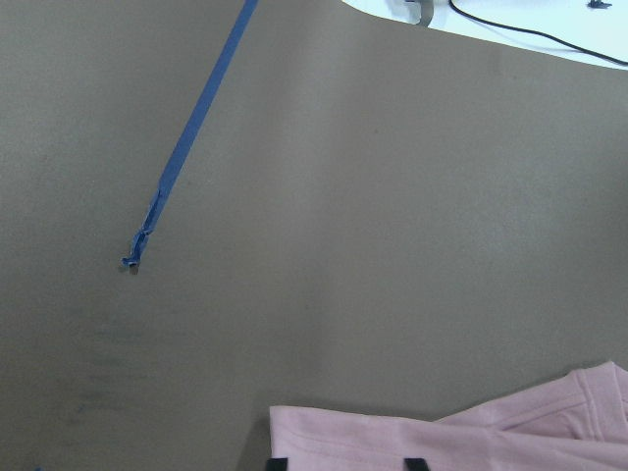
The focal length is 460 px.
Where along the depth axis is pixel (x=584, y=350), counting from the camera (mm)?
256 millimetres.
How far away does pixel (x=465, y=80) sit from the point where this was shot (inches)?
13.6 inches.
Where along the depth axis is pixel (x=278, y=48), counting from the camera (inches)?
13.7 inches.
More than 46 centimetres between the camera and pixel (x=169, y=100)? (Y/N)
N.
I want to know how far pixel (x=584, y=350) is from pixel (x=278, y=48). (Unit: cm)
28.9 centimetres.
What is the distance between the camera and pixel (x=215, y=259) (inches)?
10.5 inches.
